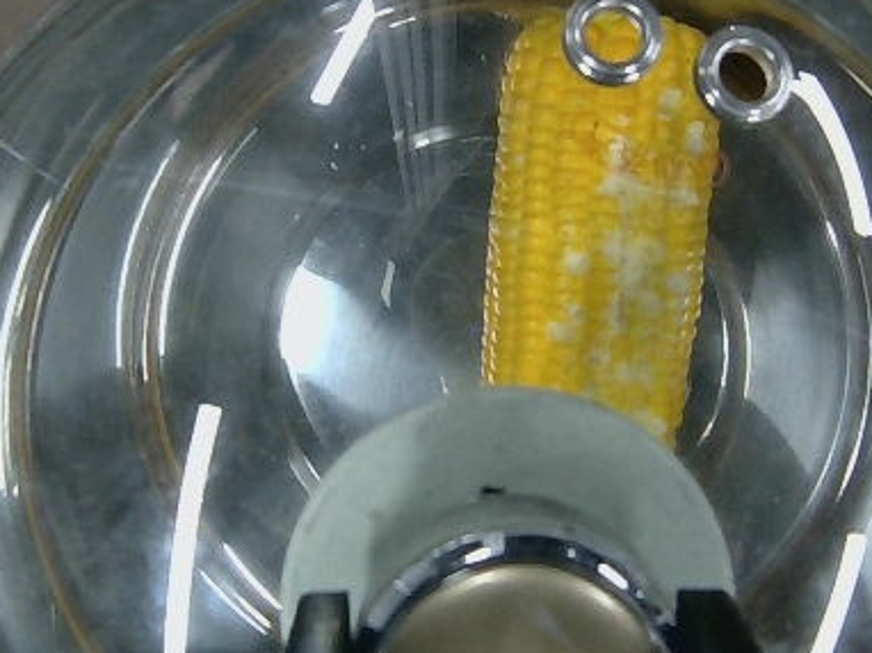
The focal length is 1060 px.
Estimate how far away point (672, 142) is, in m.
0.23
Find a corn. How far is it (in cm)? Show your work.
Position in the image: (601, 245)
Edge pixels: (490, 196), (708, 226)
Span in the image = √((708 − 490)² + (226 − 196)²) = 220 px
Physical span ≈ 5.0 cm
Depth = focal length × physical span ÷ span in the image = 1060 × 5.0 ÷ 220 = 24.1 cm
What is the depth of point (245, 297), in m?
0.29
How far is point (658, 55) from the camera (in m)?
0.23
